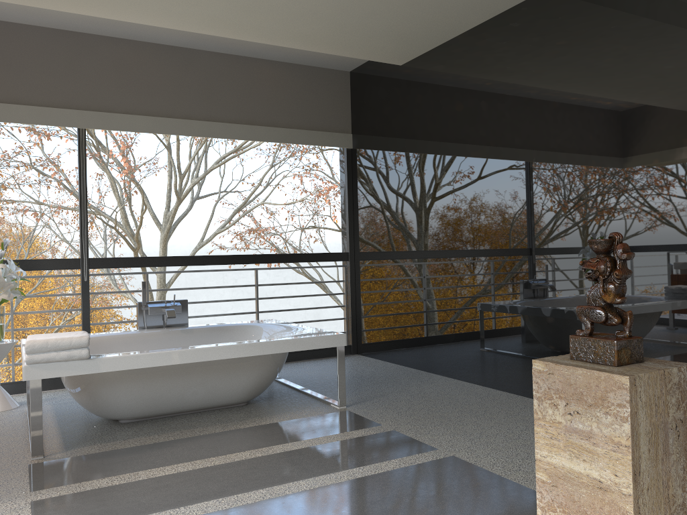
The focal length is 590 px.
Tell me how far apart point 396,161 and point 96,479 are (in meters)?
3.75

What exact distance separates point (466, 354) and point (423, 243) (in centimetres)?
106

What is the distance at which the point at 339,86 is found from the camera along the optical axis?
6245 millimetres

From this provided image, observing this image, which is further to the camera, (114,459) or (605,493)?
(114,459)

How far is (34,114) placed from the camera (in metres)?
4.85

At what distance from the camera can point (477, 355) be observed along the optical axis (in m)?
4.65

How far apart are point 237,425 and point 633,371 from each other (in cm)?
266

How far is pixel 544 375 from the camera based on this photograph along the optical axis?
1.76 metres

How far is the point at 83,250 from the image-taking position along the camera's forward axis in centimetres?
502

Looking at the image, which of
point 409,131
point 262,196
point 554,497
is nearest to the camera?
point 554,497

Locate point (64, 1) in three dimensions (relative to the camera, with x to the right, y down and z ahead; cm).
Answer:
(-186, -167, 397)

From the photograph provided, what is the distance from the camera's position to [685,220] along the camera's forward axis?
318 cm

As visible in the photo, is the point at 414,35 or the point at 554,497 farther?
the point at 414,35

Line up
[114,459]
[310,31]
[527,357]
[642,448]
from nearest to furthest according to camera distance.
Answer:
1. [642,448]
2. [114,459]
3. [527,357]
4. [310,31]

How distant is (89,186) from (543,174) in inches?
195

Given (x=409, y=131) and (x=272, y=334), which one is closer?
(x=272, y=334)

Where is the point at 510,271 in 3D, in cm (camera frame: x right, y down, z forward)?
(121, 14, 432)

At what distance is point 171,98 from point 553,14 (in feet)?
10.8

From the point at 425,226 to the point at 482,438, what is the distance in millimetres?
2274

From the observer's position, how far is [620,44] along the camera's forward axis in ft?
11.5

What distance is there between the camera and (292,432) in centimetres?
350

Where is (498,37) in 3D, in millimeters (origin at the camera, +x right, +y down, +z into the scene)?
(1144, -1574, 4380)

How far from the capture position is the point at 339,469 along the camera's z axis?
288cm
